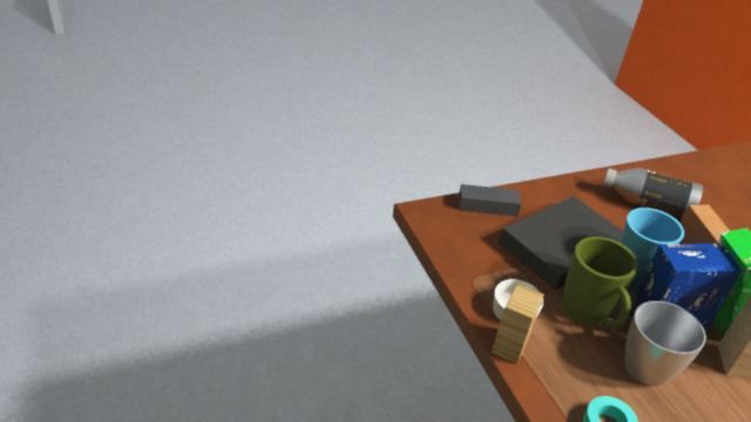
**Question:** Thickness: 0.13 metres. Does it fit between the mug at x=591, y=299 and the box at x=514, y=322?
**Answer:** no

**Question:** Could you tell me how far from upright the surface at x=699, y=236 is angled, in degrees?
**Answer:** 0

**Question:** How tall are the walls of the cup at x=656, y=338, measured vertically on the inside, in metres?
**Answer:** 0.07

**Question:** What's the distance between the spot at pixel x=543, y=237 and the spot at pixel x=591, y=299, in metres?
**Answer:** 0.14

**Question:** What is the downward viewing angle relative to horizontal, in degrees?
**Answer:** 39

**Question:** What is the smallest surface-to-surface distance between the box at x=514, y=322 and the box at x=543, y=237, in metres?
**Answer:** 0.10

